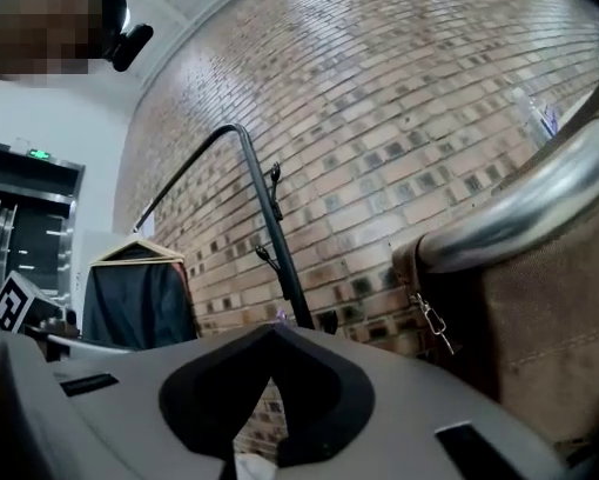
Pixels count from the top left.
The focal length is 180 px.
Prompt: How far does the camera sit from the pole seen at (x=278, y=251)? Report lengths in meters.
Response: 0.307 meters

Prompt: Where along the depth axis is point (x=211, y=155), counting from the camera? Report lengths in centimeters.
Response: 77.0 centimeters

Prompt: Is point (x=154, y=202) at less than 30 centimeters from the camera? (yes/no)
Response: no

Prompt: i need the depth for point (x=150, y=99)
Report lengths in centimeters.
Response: 164.3 centimeters

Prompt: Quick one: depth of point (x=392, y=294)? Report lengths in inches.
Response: 17.0 inches

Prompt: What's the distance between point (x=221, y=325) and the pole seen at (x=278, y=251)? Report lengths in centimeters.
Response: 54.7 centimeters

